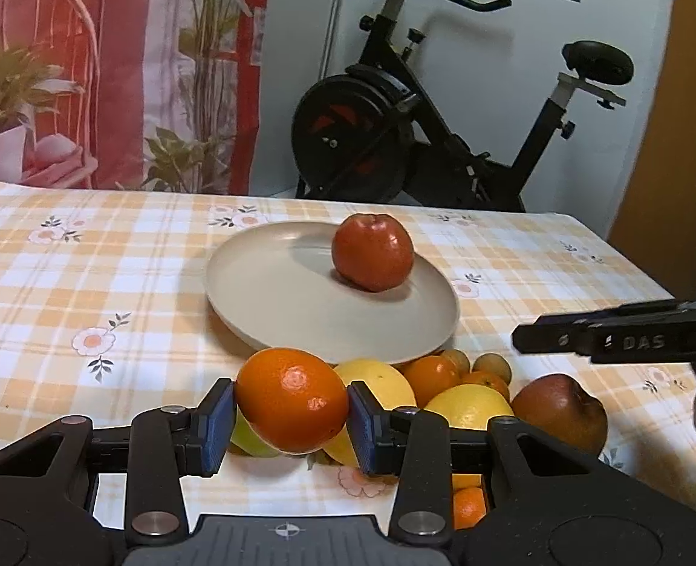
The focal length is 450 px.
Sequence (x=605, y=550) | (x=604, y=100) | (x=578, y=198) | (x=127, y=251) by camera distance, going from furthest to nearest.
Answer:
(x=578, y=198), (x=604, y=100), (x=127, y=251), (x=605, y=550)

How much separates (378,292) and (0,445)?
0.983 ft

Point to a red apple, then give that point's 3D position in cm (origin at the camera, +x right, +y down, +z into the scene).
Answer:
[373,250], at (2.0, -2.5, 36.0)

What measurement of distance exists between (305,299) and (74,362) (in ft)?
0.591

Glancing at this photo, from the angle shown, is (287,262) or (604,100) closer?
(287,262)

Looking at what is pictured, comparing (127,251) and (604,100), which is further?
(604,100)

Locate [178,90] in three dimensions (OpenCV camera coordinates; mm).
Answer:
(-322, -380, 784)

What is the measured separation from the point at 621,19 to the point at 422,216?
119.4cm

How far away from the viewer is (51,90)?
0.514m

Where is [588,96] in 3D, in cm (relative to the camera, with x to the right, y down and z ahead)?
(79.4, -58.8, 122.3)

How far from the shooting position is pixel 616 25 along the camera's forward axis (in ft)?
3.515

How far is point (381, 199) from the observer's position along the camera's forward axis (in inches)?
58.72

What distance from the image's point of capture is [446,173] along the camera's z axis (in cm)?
132.6

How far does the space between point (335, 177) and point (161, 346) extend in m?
1.317

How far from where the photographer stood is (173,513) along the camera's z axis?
58 millimetres

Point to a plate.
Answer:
[284, 297]

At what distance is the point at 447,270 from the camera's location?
446 mm

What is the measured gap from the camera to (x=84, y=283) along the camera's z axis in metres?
0.321

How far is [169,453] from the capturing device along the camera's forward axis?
3.10 inches
